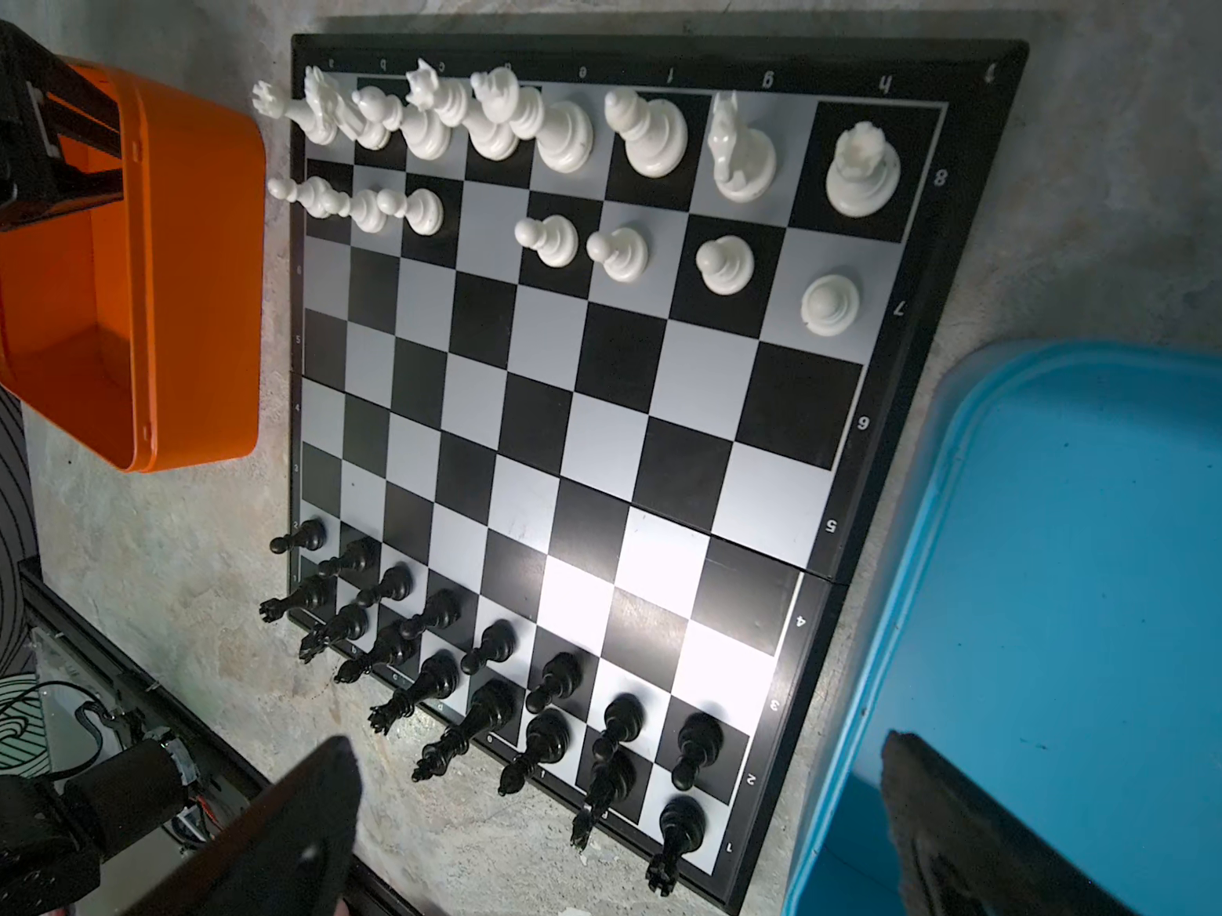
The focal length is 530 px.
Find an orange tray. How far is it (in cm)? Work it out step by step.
Position in the image: (159, 416)
Opposite edges: (113, 465), (124, 72)
Span in pixels = sqrt((124 - 113)^2 + (465 - 72)^2) = 393 px
Physical span: about 18.5 cm
Depth = focal length * physical span / span in pixels = 530 * 18.5 / 393 = 24.9 cm
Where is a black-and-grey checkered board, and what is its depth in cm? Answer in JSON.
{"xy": [582, 442], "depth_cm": 20.3}
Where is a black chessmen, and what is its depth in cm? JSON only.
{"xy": [494, 703], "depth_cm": 23.8}
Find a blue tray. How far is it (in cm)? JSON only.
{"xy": [1105, 618], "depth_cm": 15.1}
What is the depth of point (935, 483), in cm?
11.9
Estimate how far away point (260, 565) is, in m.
0.350
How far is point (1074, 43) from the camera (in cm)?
13.6
